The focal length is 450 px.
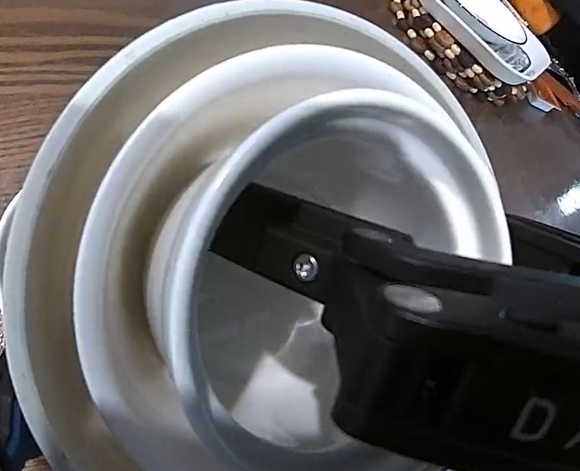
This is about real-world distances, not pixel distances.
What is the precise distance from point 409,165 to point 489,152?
263 millimetres

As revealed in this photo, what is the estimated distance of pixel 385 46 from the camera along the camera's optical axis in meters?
0.107

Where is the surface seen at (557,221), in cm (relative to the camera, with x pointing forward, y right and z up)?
(33.8, 23.5, 0.4)

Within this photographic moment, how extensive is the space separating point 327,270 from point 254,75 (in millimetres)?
43

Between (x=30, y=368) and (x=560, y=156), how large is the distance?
48.3cm

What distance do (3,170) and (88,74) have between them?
0.071m

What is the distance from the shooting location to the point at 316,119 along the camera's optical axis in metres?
0.088

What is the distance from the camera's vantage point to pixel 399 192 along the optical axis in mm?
115

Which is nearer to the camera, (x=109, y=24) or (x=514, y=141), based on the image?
(x=109, y=24)

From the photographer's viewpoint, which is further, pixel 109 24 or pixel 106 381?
pixel 109 24

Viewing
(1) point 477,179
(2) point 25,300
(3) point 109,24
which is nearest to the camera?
(2) point 25,300

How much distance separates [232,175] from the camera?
0.073m

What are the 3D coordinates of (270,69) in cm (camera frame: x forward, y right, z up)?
(8.9, -0.4, 3.5)

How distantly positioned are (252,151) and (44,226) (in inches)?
1.54

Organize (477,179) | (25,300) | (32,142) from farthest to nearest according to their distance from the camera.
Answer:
(32,142)
(477,179)
(25,300)

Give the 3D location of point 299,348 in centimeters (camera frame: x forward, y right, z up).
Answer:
(11.5, 0.3, -3.0)

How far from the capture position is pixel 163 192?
80 mm

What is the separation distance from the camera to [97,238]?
2.79 inches

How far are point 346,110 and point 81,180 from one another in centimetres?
5.4

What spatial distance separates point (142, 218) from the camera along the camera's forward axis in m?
0.078

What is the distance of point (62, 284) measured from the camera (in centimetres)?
7.4

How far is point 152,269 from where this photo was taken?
8.0 centimetres

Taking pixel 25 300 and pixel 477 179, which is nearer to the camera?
pixel 25 300
